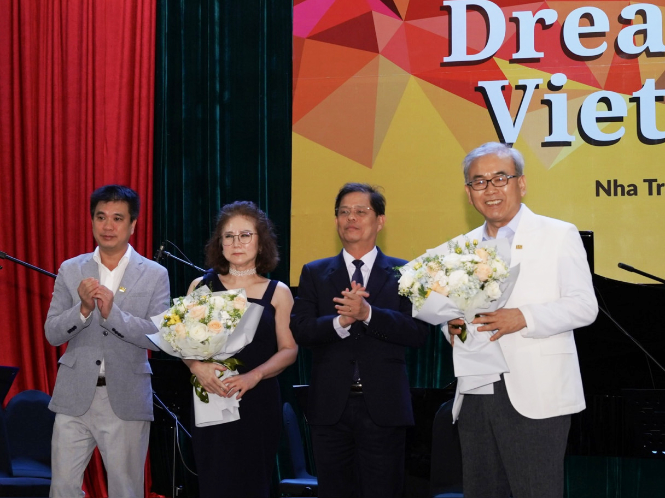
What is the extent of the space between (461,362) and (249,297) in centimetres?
108

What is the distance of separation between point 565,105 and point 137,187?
3357 millimetres

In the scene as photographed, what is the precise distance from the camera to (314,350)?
322 centimetres

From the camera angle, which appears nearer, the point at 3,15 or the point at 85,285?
the point at 85,285

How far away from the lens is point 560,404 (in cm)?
253

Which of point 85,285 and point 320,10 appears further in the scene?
point 320,10

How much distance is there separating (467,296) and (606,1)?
3.78 meters

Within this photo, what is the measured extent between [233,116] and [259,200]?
713 mm

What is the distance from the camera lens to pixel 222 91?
612 centimetres

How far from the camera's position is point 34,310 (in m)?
6.10

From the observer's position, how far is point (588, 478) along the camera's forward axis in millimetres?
5611

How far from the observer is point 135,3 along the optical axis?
618 centimetres

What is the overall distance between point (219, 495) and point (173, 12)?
4.35m

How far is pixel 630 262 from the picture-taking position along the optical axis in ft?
17.4

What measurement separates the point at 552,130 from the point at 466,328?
319 centimetres

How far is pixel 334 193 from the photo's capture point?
5781mm

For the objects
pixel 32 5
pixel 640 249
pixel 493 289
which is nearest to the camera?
pixel 493 289

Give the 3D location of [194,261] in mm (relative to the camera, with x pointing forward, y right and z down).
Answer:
(6136, -1116, 104)

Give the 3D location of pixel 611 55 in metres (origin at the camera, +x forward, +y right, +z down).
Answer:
(5.39, 1.98, -1.37)

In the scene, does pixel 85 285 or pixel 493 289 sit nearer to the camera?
pixel 493 289

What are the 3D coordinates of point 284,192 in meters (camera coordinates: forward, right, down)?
(6.00, -0.38, -0.45)

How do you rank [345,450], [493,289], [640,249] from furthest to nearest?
[640,249]
[345,450]
[493,289]

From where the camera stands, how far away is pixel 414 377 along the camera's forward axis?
579cm
